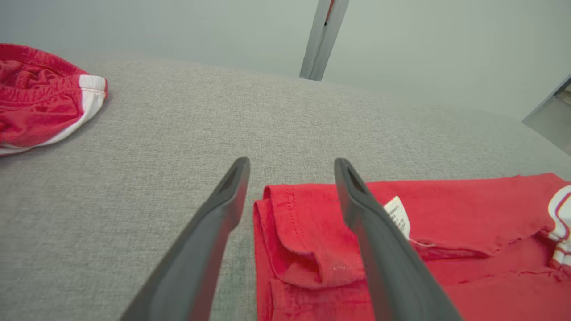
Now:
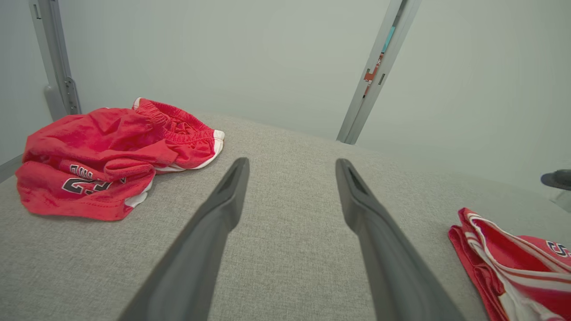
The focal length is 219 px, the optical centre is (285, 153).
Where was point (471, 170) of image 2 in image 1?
[445, 99]
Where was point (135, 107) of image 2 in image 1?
out of view
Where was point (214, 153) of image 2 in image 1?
[82, 113]
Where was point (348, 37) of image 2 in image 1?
out of view
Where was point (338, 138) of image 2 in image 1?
[301, 73]
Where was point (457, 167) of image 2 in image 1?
[430, 96]
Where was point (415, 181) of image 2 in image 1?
[391, 119]
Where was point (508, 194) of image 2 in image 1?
[491, 123]
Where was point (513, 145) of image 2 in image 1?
[490, 67]
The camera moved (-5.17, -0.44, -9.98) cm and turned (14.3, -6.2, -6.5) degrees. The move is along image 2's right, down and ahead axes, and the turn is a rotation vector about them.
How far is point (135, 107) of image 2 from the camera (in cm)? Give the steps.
Match in image 1: out of view, so can't triangulate
Depth by eye ≈ 30.9 cm
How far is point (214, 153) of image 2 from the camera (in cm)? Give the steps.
Match in image 1: (82, 113)
Lens distortion: too large to triangulate
Depth by eye ≈ 30.4 cm
